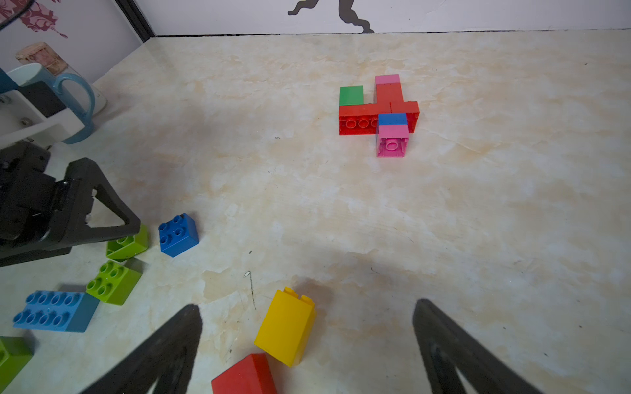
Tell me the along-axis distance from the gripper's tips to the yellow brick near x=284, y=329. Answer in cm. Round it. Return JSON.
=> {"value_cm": 4}
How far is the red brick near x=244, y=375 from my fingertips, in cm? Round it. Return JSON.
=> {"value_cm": 10}
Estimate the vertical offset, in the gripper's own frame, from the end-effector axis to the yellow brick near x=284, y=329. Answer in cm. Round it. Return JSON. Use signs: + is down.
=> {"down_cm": 7}
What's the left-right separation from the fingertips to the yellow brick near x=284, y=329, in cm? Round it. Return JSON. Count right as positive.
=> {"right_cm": -2}
